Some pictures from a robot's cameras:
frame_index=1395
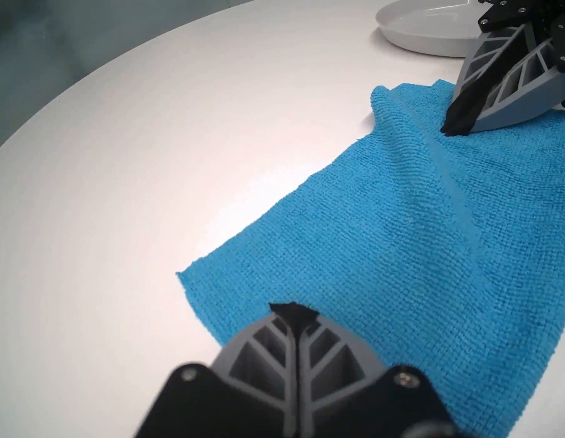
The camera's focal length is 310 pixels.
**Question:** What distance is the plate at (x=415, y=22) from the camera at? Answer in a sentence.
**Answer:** From where the picture was taken, the plate at (x=415, y=22) is about 0.320 m away.

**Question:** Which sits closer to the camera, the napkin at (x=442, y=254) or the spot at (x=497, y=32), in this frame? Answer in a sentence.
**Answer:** Between the napkin at (x=442, y=254) and the spot at (x=497, y=32), the one more in the foreground is the napkin at (x=442, y=254).

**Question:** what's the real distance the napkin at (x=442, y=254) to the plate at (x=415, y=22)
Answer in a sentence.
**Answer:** The Euclidean distance from the napkin at (x=442, y=254) to the plate at (x=415, y=22) measures 0.324 m.

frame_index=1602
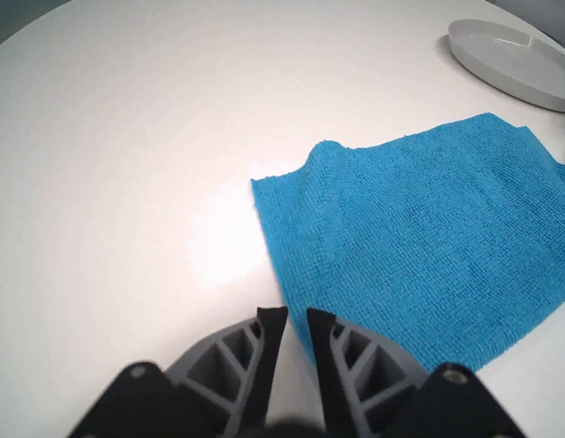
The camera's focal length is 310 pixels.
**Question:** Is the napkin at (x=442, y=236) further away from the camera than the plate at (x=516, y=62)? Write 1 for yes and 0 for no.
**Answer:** 0

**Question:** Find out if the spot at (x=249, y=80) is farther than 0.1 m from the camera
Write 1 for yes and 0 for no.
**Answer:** 1

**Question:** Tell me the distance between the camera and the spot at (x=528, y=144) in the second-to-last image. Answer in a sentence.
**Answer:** The camera is separated from the spot at (x=528, y=144) in the second-to-last image by 0.148 m.

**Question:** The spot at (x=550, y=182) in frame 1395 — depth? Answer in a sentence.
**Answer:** The depth of the spot at (x=550, y=182) in frame 1395 is 0.128 m.

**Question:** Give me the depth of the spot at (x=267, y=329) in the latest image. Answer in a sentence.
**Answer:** The camera is separated from the spot at (x=267, y=329) in the latest image by 0.098 m.

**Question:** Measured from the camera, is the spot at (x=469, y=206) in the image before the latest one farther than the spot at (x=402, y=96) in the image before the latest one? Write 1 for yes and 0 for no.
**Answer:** 0

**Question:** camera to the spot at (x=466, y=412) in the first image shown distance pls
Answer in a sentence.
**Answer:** The depth at the spot at (x=466, y=412) in the first image shown is 0.079 m.

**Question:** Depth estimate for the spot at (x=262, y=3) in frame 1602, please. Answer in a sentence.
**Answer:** The spot at (x=262, y=3) in frame 1602 has a depth from the camera of 0.395 m.

